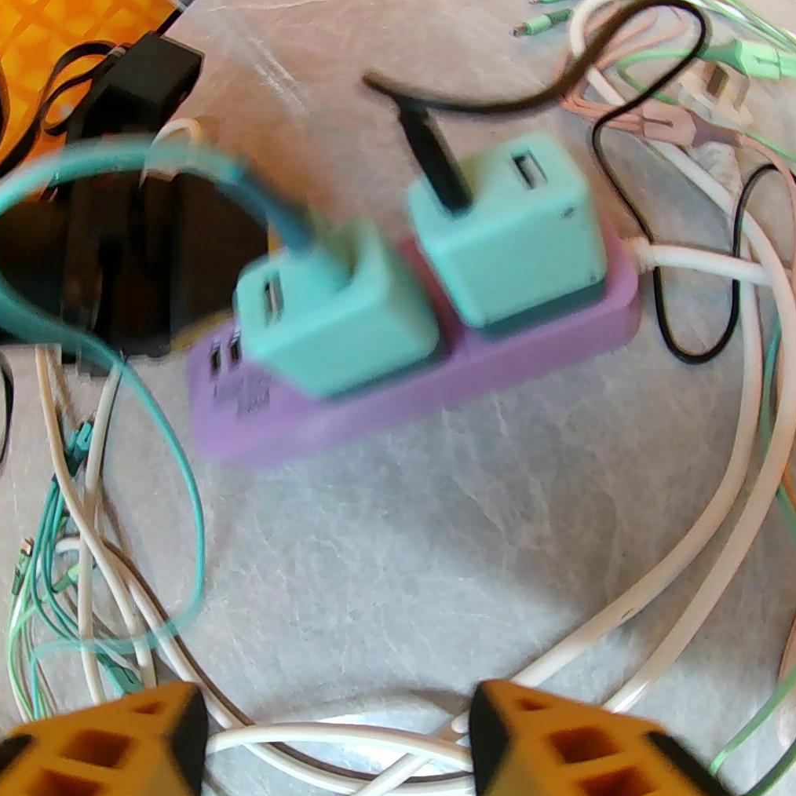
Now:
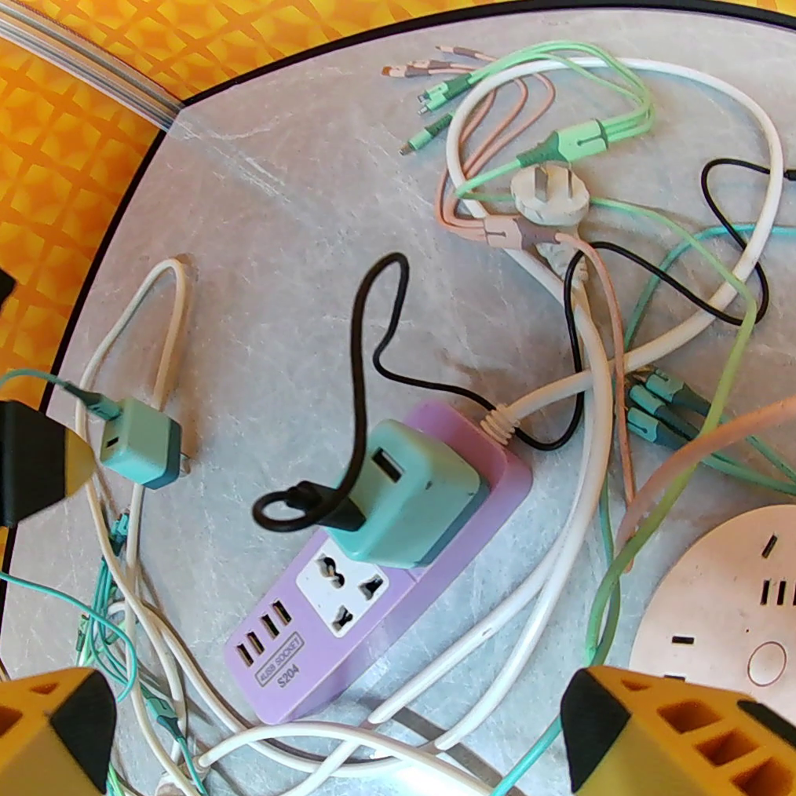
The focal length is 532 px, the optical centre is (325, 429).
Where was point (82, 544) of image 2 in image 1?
[27, 459]
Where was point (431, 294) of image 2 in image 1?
hidden
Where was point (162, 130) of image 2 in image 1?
[178, 8]
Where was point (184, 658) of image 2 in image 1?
[159, 623]
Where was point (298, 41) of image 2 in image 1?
out of view
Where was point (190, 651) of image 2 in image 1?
[166, 613]
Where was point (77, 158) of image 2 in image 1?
[82, 23]
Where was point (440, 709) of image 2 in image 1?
hidden
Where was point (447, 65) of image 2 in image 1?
out of view
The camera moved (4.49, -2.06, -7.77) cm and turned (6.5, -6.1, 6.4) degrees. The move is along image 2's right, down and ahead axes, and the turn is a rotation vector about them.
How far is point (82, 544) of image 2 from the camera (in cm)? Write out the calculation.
Same point in image 1: (27, 459)
Lens distortion: too large to triangulate
Depth by eye ~ 40.1 cm
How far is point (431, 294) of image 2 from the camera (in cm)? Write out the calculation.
Same point in image 1: hidden, so can't triangulate
Depth by eye ~ 24.8 cm
